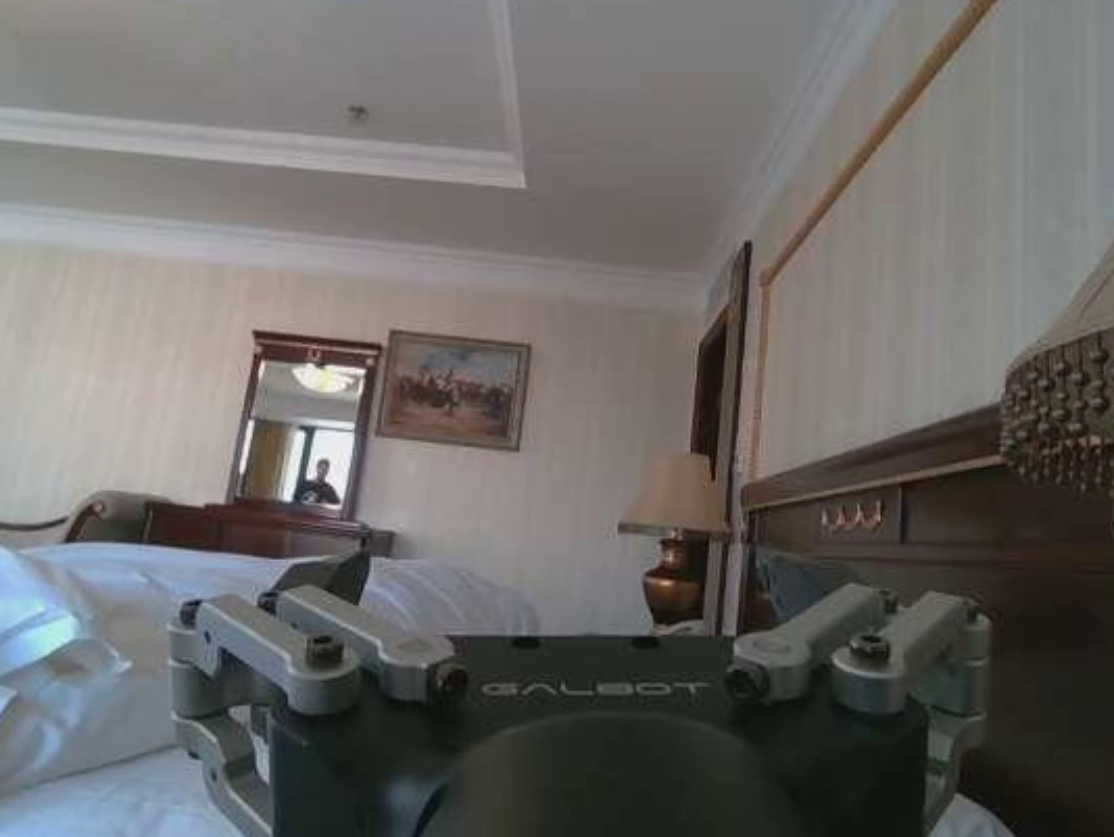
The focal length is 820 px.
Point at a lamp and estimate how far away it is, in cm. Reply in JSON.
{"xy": [676, 508], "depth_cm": 297.8}
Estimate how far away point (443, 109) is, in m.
3.350
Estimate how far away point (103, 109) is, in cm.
368.4
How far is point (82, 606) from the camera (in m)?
1.032
